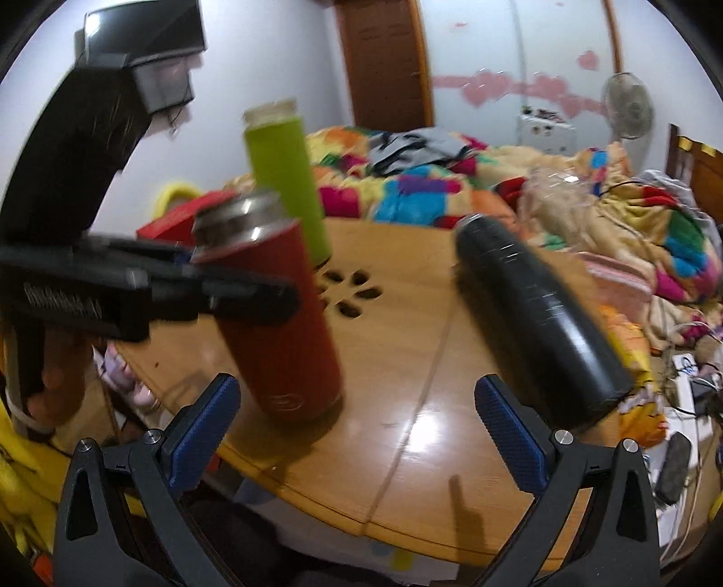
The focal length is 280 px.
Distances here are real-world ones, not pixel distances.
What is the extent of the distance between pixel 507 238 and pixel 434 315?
9.0 centimetres

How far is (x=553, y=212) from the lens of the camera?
1.494 feet

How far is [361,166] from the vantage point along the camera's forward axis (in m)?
0.909

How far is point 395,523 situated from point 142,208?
1510 millimetres

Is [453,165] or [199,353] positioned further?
[453,165]

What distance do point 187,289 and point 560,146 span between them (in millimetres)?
1879

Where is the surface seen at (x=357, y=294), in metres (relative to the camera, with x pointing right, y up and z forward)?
(0.002, 0.006, 0.264)

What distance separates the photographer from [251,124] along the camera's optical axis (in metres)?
0.207

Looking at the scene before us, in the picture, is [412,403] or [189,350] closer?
[412,403]

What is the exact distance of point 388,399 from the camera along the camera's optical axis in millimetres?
176

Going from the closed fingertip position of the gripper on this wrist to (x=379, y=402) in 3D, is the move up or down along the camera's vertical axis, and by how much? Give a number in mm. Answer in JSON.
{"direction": "down", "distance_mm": 31}

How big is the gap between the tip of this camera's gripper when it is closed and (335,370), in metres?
0.031

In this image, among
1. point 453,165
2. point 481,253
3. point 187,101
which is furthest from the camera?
point 187,101

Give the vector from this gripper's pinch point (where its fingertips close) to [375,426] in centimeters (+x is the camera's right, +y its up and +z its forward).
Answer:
(1.1, -4.3, 3.3)

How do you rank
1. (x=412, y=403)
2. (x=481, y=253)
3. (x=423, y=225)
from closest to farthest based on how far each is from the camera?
(x=412, y=403), (x=481, y=253), (x=423, y=225)

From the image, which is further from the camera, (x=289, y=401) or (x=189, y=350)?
(x=189, y=350)

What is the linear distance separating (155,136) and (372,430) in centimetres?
157.7

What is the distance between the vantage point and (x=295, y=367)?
0.135 meters

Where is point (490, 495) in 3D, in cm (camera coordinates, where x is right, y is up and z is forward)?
(7.7, -11.1, 11.6)

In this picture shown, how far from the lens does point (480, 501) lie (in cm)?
11.5

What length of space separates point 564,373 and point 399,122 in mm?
2938

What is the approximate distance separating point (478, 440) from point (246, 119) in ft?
1.051

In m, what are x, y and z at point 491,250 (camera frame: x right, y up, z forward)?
(0.106, 0.039, 0.198)

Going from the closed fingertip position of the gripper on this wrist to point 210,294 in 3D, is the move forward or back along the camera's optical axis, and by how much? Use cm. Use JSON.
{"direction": "back", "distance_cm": 3.8}

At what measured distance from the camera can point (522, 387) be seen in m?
0.164

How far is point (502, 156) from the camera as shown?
85.9cm

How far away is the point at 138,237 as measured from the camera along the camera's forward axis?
1.724ft
